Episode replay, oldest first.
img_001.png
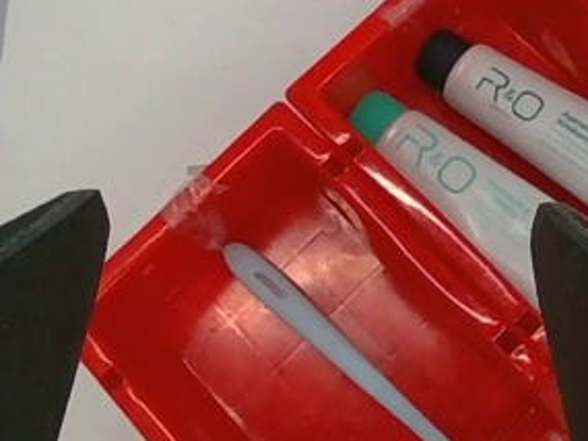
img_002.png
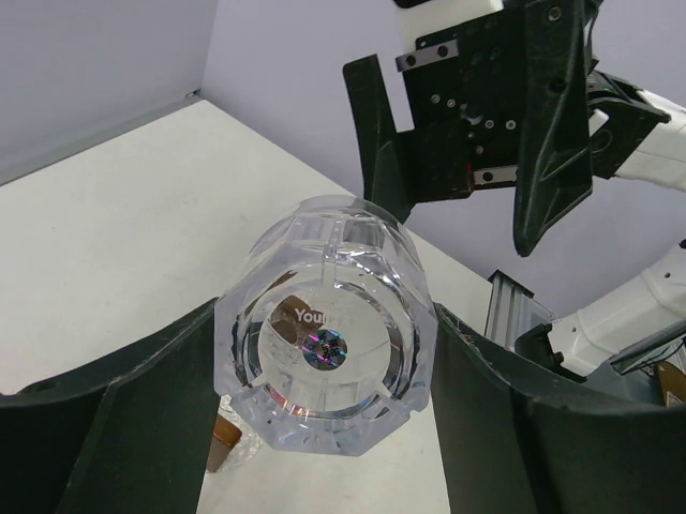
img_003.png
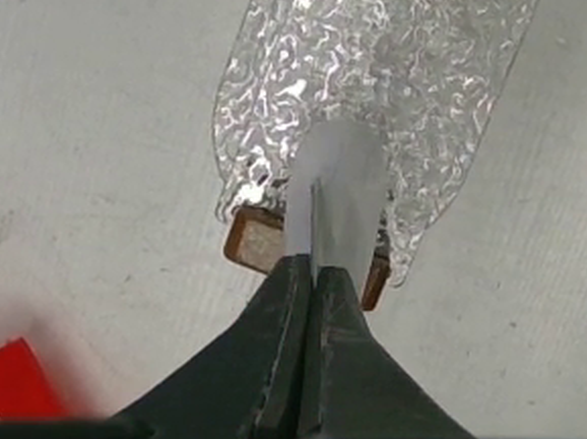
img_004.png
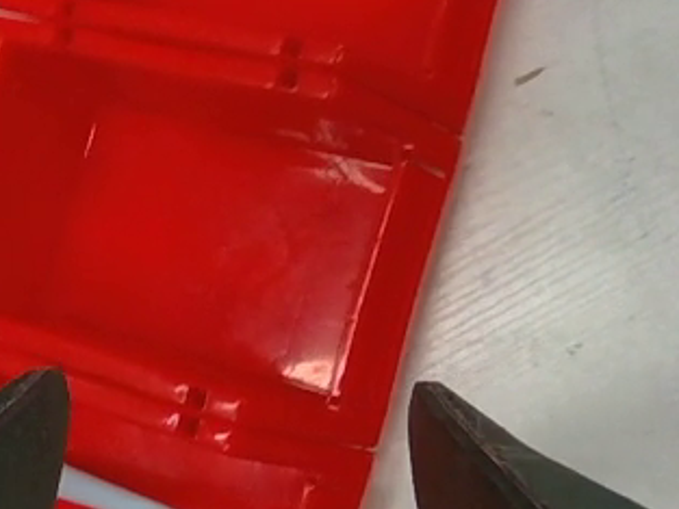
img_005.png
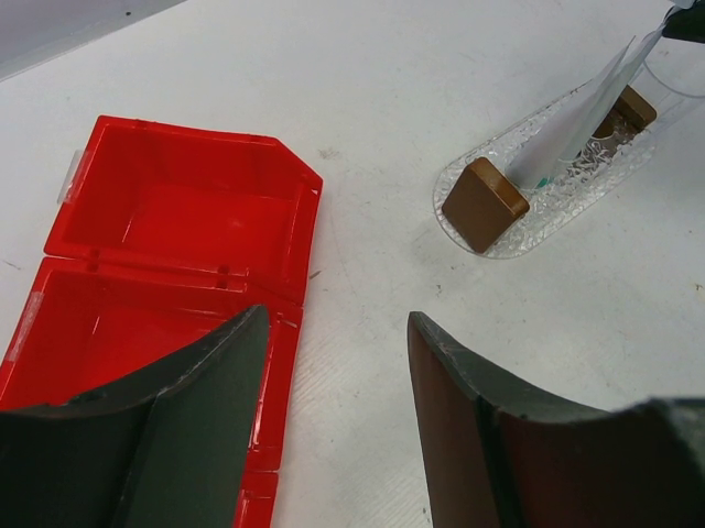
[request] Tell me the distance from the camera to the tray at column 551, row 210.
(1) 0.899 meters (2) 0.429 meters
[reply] 2
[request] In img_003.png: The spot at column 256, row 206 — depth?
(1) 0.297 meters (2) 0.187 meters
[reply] 1
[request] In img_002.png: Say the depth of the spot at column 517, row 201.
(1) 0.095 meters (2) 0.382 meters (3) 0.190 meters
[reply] 3
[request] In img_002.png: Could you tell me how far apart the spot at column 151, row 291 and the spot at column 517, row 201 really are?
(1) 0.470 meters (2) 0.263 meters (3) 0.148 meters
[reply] 1
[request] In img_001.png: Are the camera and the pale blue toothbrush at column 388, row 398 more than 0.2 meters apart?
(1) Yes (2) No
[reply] 1
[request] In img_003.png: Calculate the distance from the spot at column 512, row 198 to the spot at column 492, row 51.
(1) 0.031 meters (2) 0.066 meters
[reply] 2
